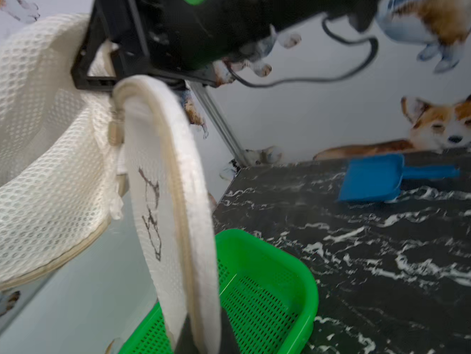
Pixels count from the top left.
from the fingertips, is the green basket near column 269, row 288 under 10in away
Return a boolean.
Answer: false
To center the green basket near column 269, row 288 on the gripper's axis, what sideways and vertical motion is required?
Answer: 4.8in right and 11.8in down
